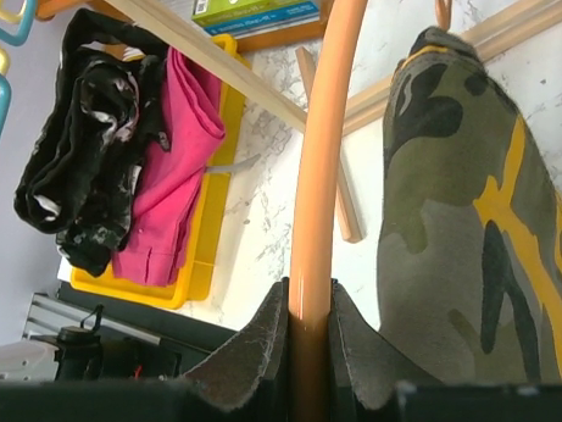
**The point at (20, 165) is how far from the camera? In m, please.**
Around 0.865 m.

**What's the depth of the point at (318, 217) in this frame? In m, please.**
The depth is 0.121 m.

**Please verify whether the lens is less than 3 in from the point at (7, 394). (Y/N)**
Y.

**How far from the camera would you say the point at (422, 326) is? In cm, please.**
Depth: 16.5 cm.

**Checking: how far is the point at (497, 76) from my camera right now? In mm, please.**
It's 479 mm away.

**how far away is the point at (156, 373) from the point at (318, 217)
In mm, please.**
Estimated: 610 mm.

